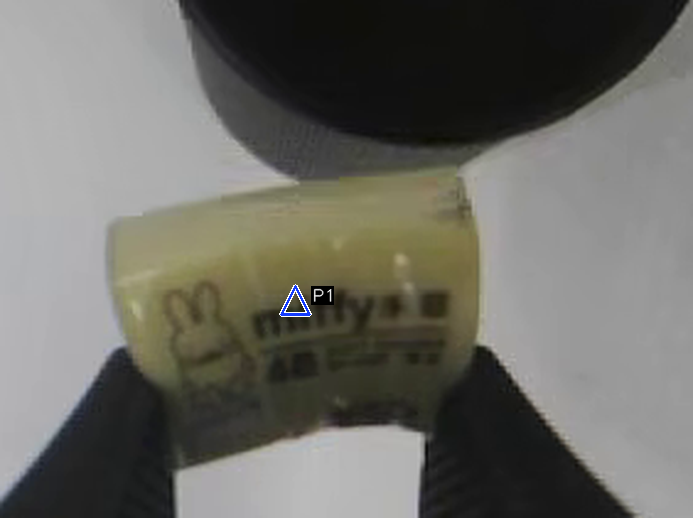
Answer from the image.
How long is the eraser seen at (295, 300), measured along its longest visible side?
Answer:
31 mm
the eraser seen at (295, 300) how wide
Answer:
22 mm
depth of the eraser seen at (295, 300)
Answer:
103 mm
